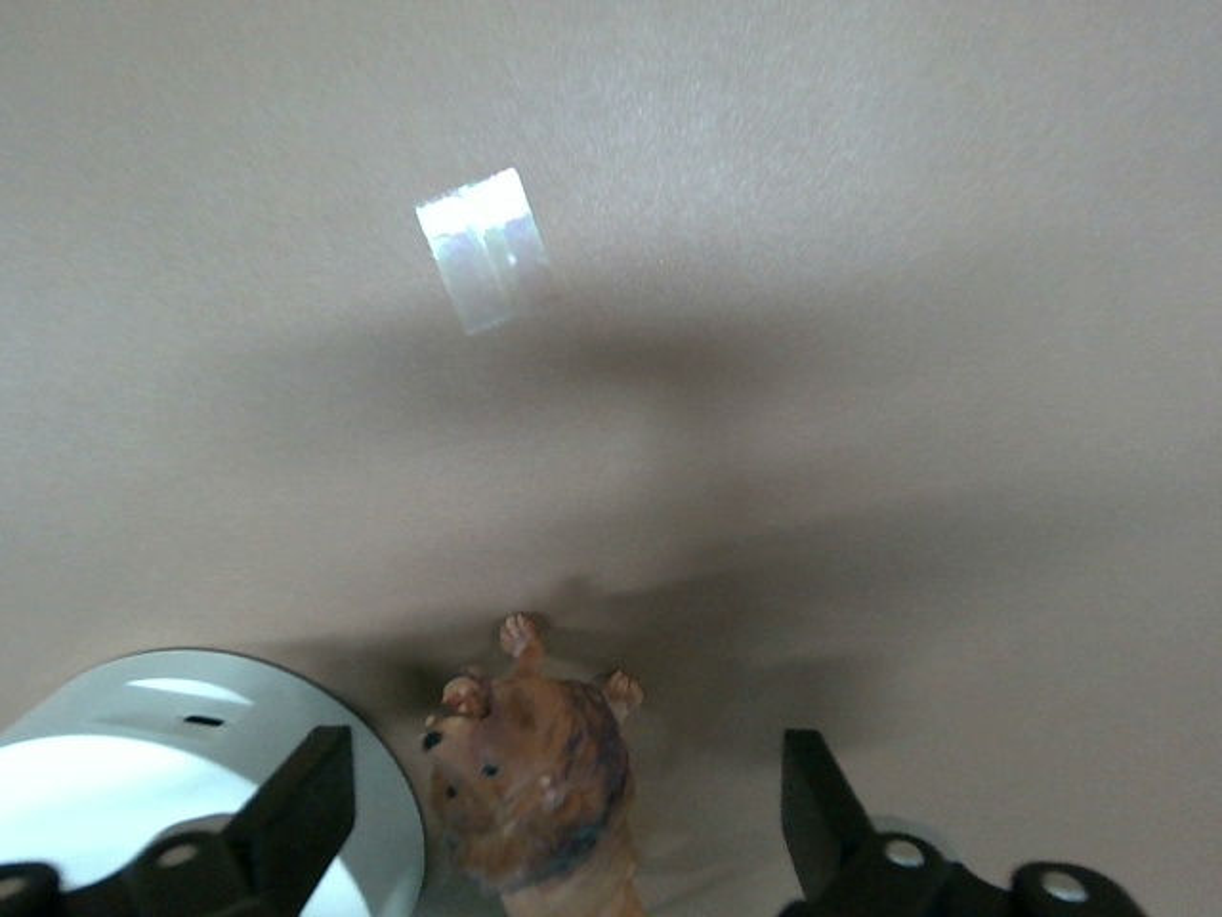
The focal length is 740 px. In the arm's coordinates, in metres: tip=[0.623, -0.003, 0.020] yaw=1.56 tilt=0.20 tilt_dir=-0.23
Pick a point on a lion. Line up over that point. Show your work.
Lion: at (535, 774)
Where the gripper would land: (570, 746)
Gap right in the image ≈ -0.001 m
Gap up in the image ≈ 0.023 m (measured parallel to the ground, though from here the point appears below the landing spot)
Image right, in the arm's axes = (cos(yaw), sin(yaw)) = (cos(1.56), sin(1.56)) = (0.011, 1.000)
Image up, in the arm's axes = (-sin(yaw), cos(yaw)) = (-1.000, 0.011)
Move = gap right × image right + gap up × image up = -0.001 × (0.011, 1.000) + 0.023 × (-1.000, 0.011) = (-0.023, -0.001) m
Target = tip + move = (0.623, -0.003) + (-0.023, -0.001) = (0.600, -0.004) m
Distance to move = √((-0.023)² + (-0.001)²) = 0.023 m
Lined up before the move (within 0.02 m)? 0.023 ≥ 0.02, so no
